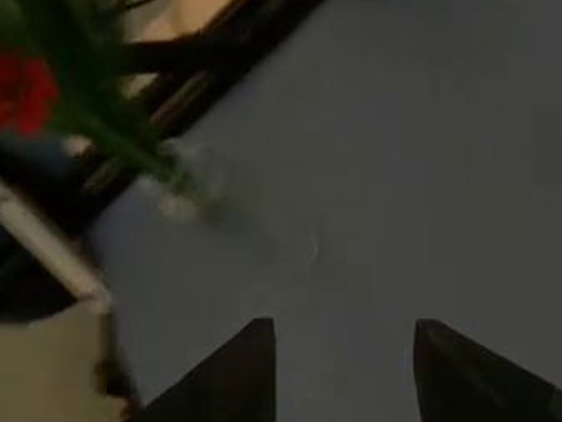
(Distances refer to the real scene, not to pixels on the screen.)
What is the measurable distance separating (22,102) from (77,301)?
39.2 centimetres

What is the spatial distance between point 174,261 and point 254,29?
21.8cm

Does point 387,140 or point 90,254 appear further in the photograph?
point 90,254

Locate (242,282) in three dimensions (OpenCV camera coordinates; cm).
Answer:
(-2.9, 5.5, 41.3)

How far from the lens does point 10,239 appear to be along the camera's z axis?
592mm

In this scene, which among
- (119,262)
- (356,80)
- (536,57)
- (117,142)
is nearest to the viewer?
(117,142)

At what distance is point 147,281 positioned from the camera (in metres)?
0.473

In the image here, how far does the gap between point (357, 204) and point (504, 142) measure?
105 mm

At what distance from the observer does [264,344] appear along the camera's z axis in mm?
91

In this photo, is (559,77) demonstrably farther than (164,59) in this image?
No

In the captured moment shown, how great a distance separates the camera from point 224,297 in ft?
1.371

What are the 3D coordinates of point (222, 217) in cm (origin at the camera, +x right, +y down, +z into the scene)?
(-4.8, 0.6, 45.2)

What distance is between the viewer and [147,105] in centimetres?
54.1

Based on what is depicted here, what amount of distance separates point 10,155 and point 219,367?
477 millimetres

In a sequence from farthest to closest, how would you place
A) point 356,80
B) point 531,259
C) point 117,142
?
point 356,80 → point 531,259 → point 117,142

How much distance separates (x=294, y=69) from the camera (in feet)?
1.552

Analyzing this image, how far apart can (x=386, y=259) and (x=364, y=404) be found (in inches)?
3.69

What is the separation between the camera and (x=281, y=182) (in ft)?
1.413

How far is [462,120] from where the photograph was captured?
36.3 cm

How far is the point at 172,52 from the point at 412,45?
201mm

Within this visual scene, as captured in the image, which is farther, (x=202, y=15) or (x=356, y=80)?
(x=202, y=15)

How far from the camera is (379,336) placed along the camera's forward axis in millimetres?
337

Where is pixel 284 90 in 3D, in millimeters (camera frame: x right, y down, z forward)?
(3, -102, 470)
